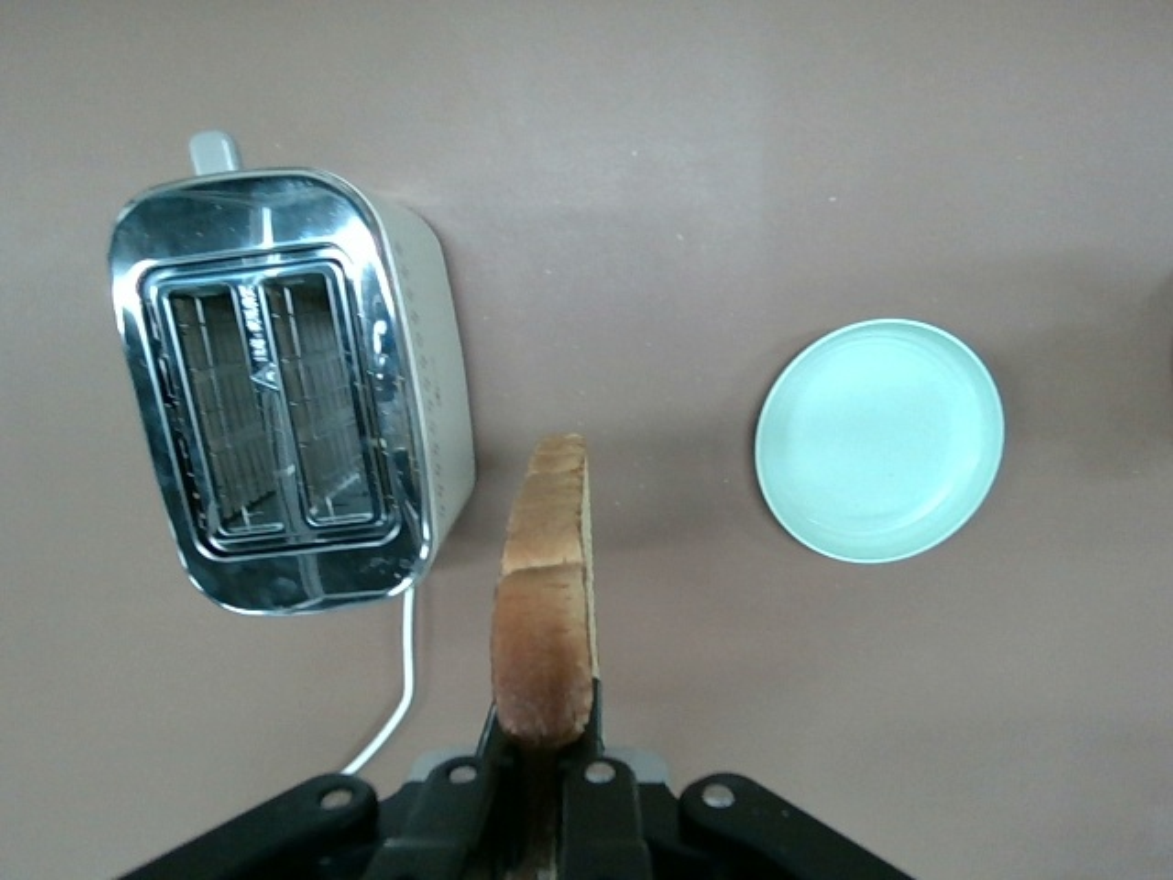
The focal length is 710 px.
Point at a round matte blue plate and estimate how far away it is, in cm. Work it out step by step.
Location: (882, 429)
Edges: (756, 440), (1003, 440)
Apparent size = 1003 - 756 = 247 px
True size ~ 20.0 cm
Distance from the camera = focal length * true size / apparent size = 710 * 20.0 / 247 = 57.5 cm
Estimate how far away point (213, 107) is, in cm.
52.5
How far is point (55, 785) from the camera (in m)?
0.65
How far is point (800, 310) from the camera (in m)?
0.56
